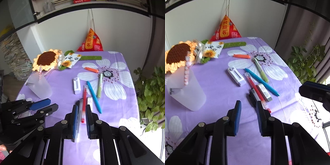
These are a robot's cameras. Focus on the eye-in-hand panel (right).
How far back from the lens is the spot at pixel (224,73), in cm?
26.0
How far back from the lens is the black pen at (252,97), in cm?
21.2
How far back from the lens is the frosted cup at (186,89), in cm?
11.6
How far back from the lens is the spot at pixel (234,22), in cm?
49.4
